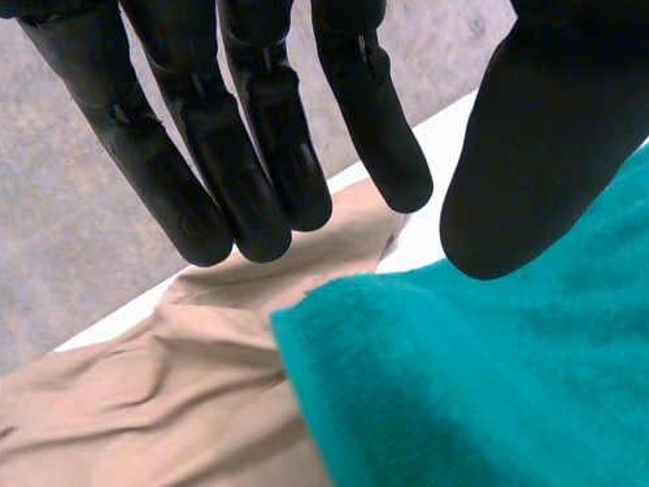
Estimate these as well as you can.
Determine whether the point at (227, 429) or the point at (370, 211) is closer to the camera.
point at (227, 429)
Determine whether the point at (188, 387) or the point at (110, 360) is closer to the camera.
point at (188, 387)
